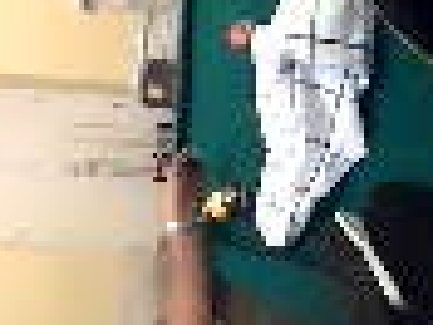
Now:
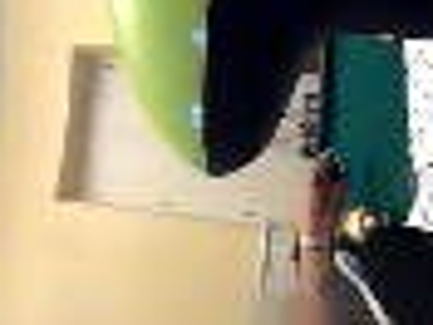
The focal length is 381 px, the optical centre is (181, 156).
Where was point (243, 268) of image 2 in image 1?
[104, 292]
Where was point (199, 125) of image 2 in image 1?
out of view
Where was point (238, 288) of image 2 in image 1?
[100, 312]
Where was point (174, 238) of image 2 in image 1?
[32, 267]
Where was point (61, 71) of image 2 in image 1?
out of view
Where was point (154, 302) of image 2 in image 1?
out of view
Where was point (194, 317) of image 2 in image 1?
out of view
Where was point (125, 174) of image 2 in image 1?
out of view
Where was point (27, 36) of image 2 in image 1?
out of view
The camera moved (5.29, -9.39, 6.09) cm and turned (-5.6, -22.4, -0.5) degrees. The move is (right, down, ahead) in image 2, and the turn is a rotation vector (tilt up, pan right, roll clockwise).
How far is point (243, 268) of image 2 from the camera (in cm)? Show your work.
In image 1: (104, 292)
Lens distortion: too large to triangulate
Depth by eye ≈ 281.9 cm
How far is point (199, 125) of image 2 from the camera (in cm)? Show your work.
In image 1: out of view, so can't triangulate
Depth by eye ≈ 7.3 cm
